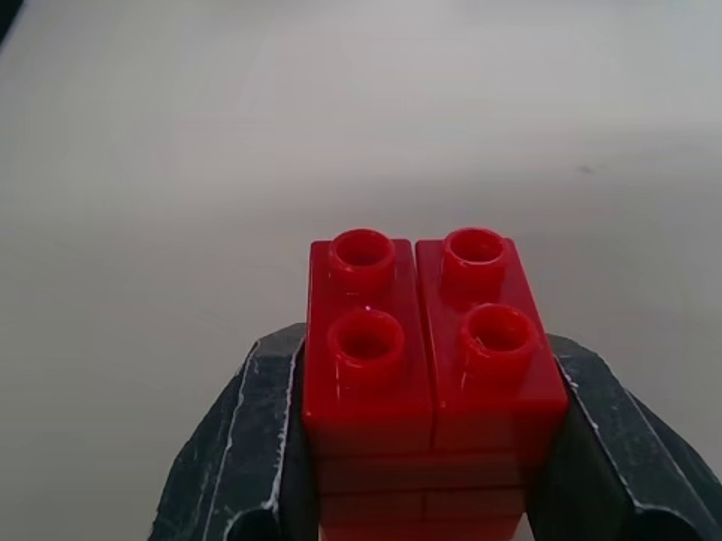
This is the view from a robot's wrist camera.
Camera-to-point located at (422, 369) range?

Approx. 7.0 cm.

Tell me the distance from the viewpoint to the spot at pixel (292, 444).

Approx. 6.4 cm.

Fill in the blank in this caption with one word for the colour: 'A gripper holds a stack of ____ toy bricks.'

Red

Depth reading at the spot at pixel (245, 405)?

Approx. 6.7 cm.

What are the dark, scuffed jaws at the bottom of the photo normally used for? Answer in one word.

Gripping

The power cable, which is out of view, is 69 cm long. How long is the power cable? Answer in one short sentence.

The power cable is 69 cm long.

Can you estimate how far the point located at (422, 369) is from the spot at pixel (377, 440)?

Approx. 1.0 cm.

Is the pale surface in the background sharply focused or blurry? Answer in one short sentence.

The pale background surface looks blurry.

